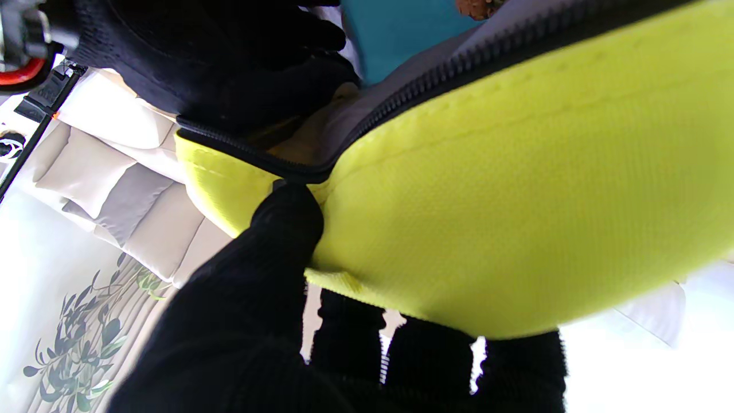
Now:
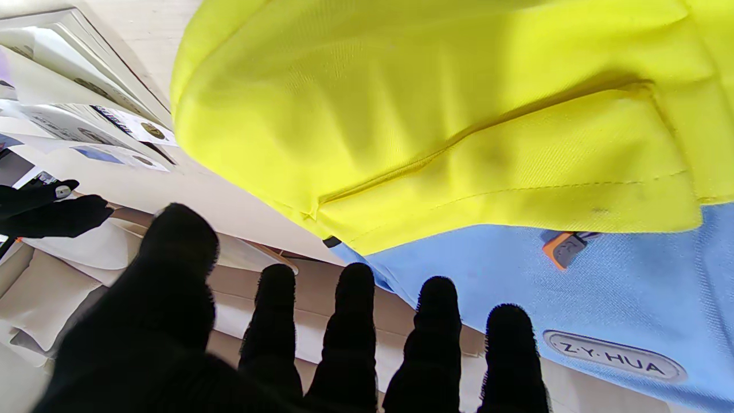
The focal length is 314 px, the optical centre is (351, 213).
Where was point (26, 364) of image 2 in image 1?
[79, 229]
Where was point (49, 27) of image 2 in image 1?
out of view
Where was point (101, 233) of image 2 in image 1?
[131, 114]
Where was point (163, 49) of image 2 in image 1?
out of view
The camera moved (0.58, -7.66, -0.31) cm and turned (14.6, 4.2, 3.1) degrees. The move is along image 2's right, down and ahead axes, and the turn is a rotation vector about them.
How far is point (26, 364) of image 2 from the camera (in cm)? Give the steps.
In image 1: (79, 229)
Lens distortion: too large to triangulate
Depth ≈ 66.4 cm
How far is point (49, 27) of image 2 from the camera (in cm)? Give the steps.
In image 1: out of view, so can't triangulate
Depth ≈ 25.4 cm
